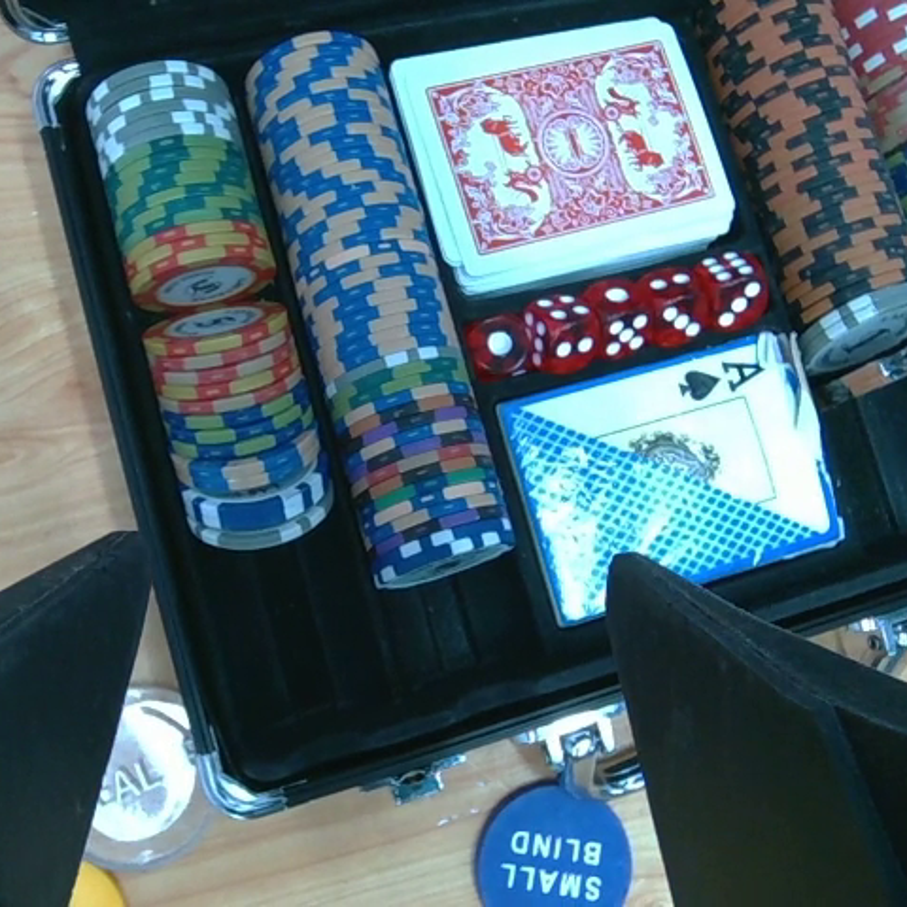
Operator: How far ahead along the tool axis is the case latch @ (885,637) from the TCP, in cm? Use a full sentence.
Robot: Along the gripper's pointing direction, the case latch @ (885,637) lies ahead of the fingertips by 3.5 cm.
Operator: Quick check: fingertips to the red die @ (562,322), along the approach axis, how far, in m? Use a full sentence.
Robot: Projected onto the approach axis, the distance from the fingertips to the red die @ (562,322) comes to 0.099 m.
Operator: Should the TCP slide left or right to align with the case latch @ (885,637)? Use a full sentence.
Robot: The lateral correction needed for the case latch @ (885,637) is to the right.
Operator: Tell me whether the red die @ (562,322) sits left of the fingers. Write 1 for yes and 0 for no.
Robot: 0
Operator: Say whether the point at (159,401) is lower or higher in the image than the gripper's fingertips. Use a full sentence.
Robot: The point at (159,401) is higher in the image.
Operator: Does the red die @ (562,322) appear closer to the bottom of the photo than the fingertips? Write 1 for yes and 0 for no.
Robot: 0.
